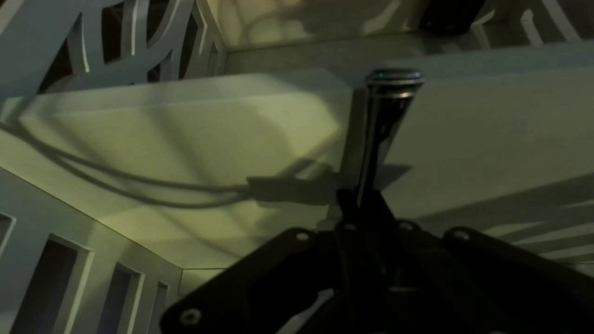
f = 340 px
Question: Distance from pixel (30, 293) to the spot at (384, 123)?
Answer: Around 20.2 cm, point to point.

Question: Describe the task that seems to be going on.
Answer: The gripper seems to be moving a slim, shiny-ended object near a pale shelf or cabinet.

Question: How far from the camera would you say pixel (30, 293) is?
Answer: Roughly 18.2 cm.

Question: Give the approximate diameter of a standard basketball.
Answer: A standard basketball is about 24 centimetres in diameter.

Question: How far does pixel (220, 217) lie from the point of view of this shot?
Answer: The depth is 20.9 cm.

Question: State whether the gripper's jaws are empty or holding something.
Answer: Holding something

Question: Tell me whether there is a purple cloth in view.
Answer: No, there is no purple cloth in view.

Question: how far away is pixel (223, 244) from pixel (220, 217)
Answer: Close to 5.3 cm.

